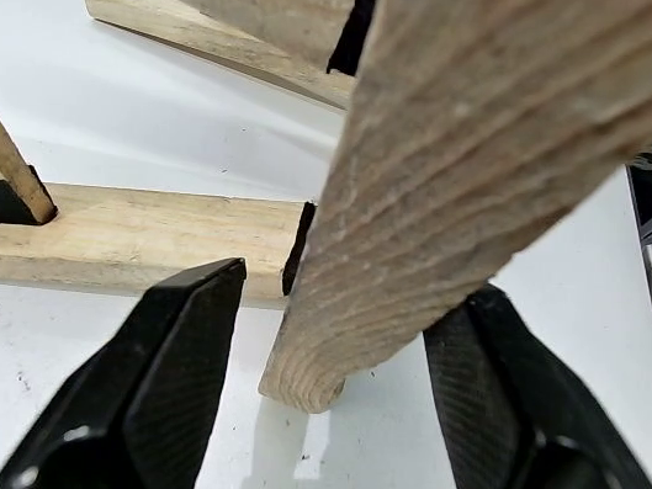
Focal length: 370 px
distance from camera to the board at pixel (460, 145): 5.1 cm.
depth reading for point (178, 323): 6.5 cm.
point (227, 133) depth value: 22.1 cm.
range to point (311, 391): 11.9 cm.
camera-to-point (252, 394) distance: 13.3 cm.
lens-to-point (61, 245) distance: 13.7 cm.
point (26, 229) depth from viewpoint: 14.0 cm.
